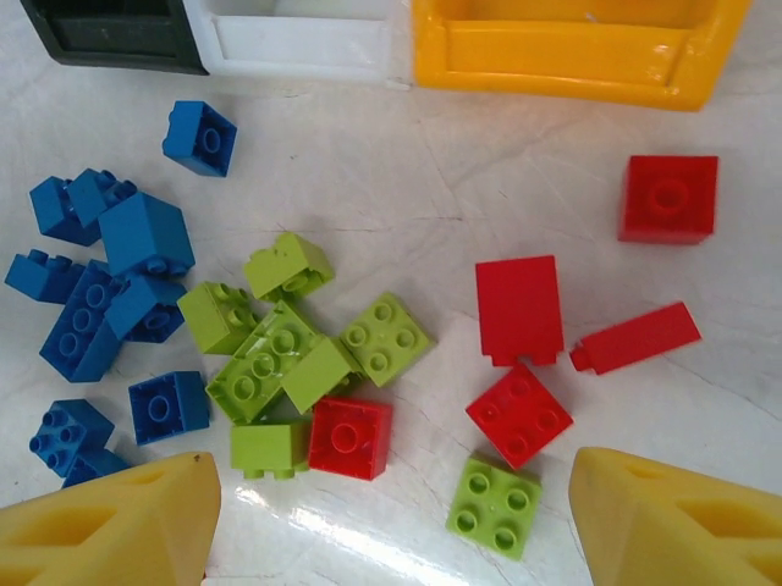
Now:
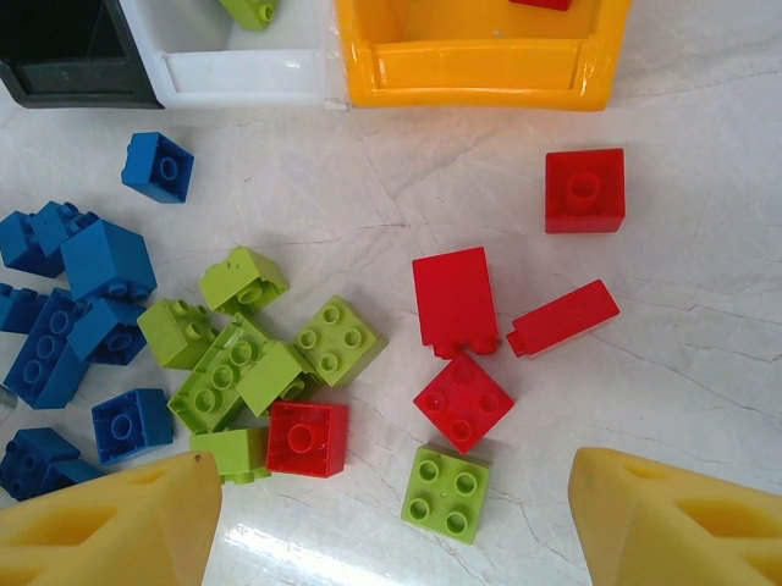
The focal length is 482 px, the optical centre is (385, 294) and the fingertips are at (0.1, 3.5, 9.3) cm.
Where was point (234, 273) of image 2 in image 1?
[281, 261]
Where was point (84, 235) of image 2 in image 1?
[123, 207]
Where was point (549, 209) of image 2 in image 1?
[627, 217]
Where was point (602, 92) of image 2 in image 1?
[703, 91]
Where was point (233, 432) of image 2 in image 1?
[276, 427]
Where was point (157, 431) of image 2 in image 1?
[194, 415]
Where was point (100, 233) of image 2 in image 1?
[140, 207]
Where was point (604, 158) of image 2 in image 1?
[695, 165]
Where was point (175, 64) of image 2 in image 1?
[224, 28]
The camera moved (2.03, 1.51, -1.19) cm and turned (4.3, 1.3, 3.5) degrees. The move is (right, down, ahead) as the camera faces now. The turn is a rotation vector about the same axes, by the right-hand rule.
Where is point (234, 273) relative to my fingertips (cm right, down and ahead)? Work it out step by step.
In image 1: (281, 261)
Lens distortion: small
With the camera's turn undone = (281, 261) rotated by (-4.3, -1.3, -3.5) degrees = (269, 304)
Shift in x = 269 - 234 = 35 px
Pixels from centre = 269 - 385 = -116 px
Depth = (focal length · move right - pixels from centre · move ahead) / shift = (482 · 2.03 - (-116) · (-1.19)) / 35 = (978.46 - 138.04) / 35 = 840.42 / 35 = 24.0 cm
Right of the camera = (x - centre x) · depth / focal length = (234 - 385) · 24.0 / 482 = -7.5 cm
Down from the camera = (y - centre y) · depth / focal length = (273 - 294) · 24.0 / 482 = -1.0 cm
Offset = (right, down, depth) - fingertips = (-7.5, -1.0, 24.0) - (0.1, 3.5, 9.3) = (-7.6, -4.5, 14.7) cm
Would the fingertips close on that exact spot? no
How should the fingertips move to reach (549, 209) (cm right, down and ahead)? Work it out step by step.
In image 1: (627, 217)
Lens distortion: small
With the camera's turn undone = (627, 217) rotated by (-4.3, -1.3, -3.5) degrees = (607, 240)
Shift in x = 607 - 549 = 58 px
Pixels from centre = 607 - 385 = 222 px
Depth = (focal length · move right - pixels from centre · move ahead) / shift = (482 · 2.03 - 222 · (-1.19)) / 58 = (978.46 - (-264.18)) / 58 = 1242.64 / 58 = 21.4 cm
Right of the camera = (x - centre x) · depth / focal length = (549 - 385) · 21.4 / 482 = 7.3 cm
Down from the camera = (y - centre y) · depth / focal length = (209 - 294) · 21.4 / 482 = -3.8 cm
Offset = (right, down, depth) - fingertips = (7.3, -3.8, 21.4) - (0.1, 3.5, 9.3) = (7.2, -7.3, 12.1) cm
Would the fingertips close on that exact spot? no
